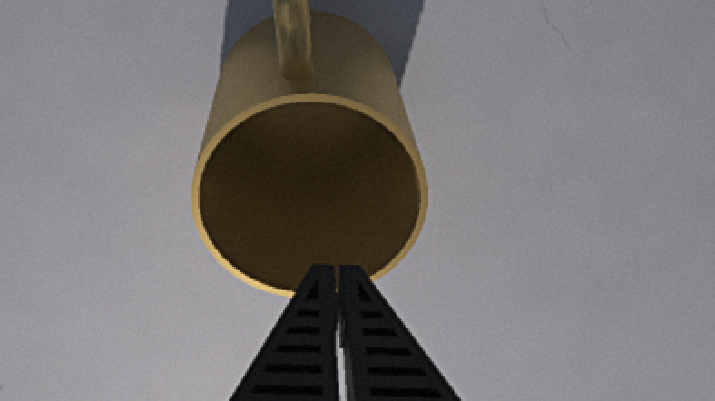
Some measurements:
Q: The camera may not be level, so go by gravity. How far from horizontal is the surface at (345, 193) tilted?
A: 90 degrees
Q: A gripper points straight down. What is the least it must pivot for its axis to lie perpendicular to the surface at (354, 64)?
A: 90 degrees
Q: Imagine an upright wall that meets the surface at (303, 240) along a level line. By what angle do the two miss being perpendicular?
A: 90 degrees
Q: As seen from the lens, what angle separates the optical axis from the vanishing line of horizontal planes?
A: 59 degrees
